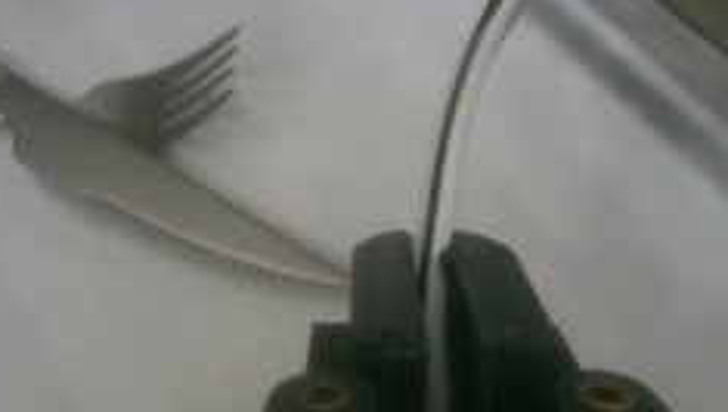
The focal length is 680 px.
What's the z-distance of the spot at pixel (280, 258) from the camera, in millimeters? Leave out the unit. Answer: 158
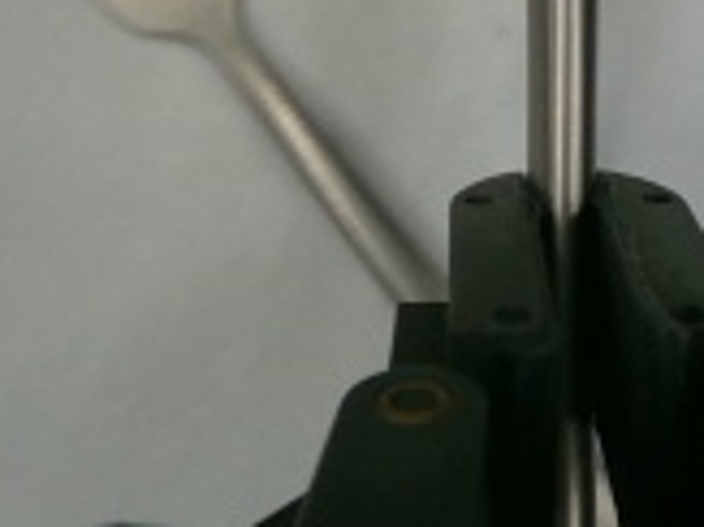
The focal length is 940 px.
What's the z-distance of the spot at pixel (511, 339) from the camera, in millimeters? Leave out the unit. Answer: 71
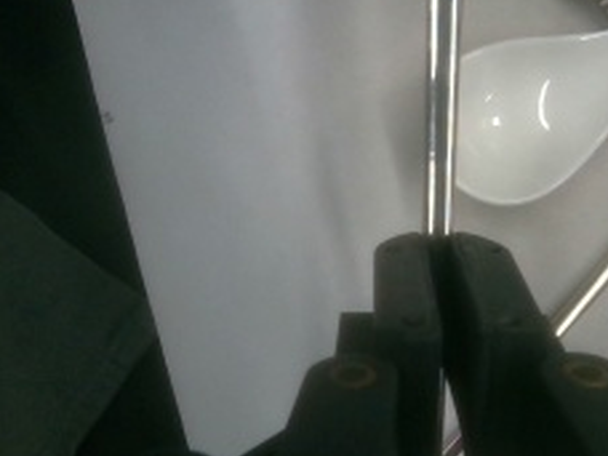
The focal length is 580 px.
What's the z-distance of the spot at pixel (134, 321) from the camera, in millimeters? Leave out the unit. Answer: 224
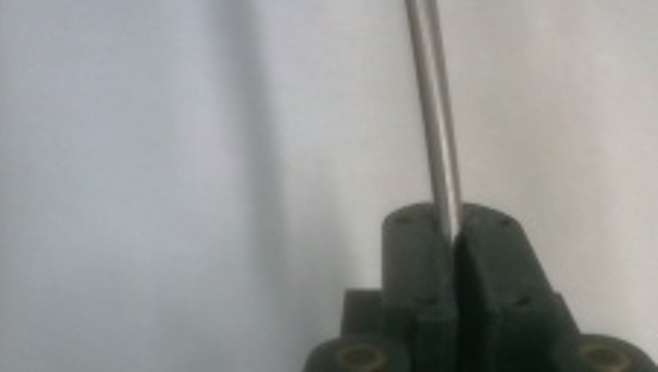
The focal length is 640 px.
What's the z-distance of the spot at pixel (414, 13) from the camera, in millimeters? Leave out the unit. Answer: 150
